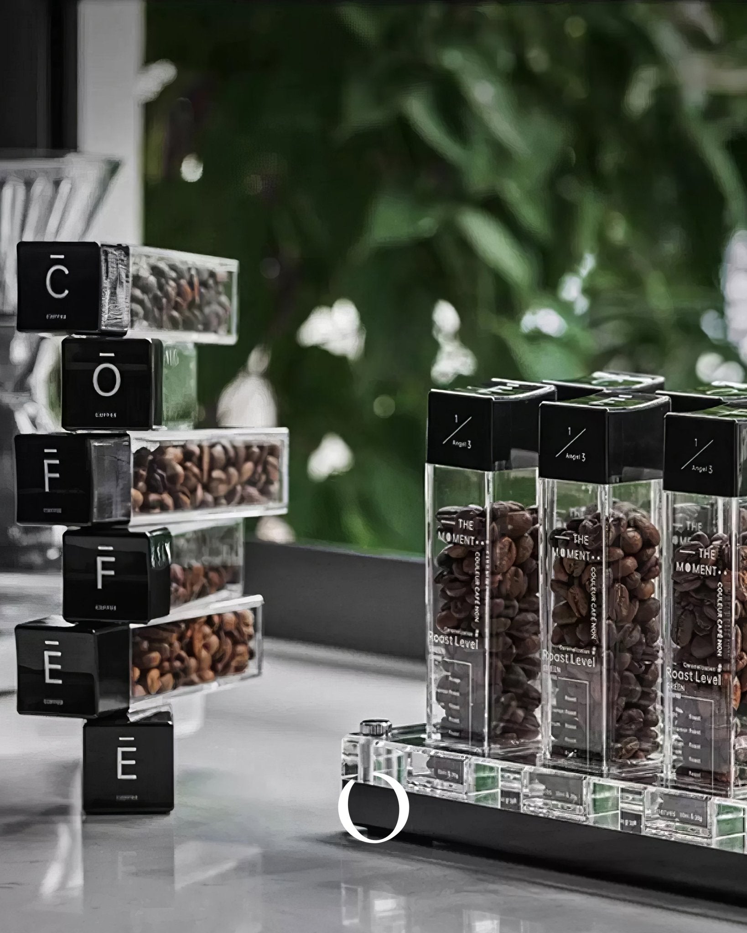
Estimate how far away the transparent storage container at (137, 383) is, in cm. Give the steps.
Opposite edges: (62, 383), (196, 383)
True size ≈ 4.9 cm
Size in the image = 196 - 62 = 134 px
Focal length ≈ 2930 px
Distance = focal length * true size / size in the image = 2930 * 4.9 / 134 = 107.1 cm
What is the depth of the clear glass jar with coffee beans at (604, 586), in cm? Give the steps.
Opposite edges: (604, 392), (597, 775)
True size ≈ 13.0 cm
Size in the image = sqrt((604 - 597)^2 + (775 - 392)^2) = 383 px
Distance = focal length * true size / size in the image = 2930 * 13.0 / 383 = 99.5 cm
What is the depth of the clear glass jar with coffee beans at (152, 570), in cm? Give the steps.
Opposite edges: (63, 577), (243, 567)
True size ≈ 6.6 cm
Size in the image = sqrt((243 - 63)^2 + (577 - 567)^2) = 180 px
Distance = focal length * true size / size in the image = 2930 * 6.6 / 180 = 107.4 cm
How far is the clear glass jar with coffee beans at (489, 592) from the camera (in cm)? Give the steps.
Opposite edges: (492, 382), (475, 752)
True size ≈ 12.9 cm
Size in the image = sqrt((492 - 475)^2 + (752 - 382)^2) = 370 px
Distance = focal length * true size / size in the image = 2930 * 12.9 / 370 = 102.2 cm
